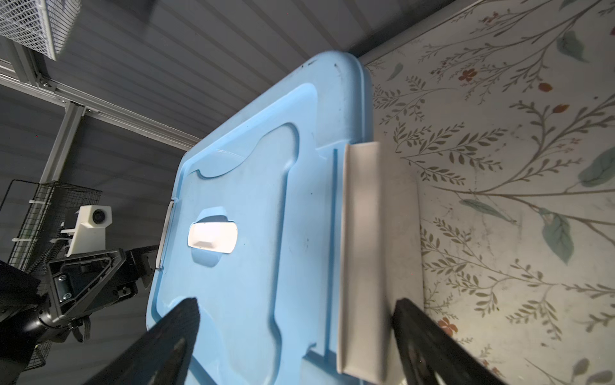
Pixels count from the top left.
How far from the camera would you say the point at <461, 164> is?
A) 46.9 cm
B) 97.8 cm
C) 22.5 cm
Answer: C)
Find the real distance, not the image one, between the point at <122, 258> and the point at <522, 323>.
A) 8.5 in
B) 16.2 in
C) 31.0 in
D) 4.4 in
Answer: B)
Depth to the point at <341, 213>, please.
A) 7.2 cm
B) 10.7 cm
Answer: B)
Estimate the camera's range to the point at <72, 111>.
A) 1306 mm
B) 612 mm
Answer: B)
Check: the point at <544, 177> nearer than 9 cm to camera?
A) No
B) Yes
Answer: A)
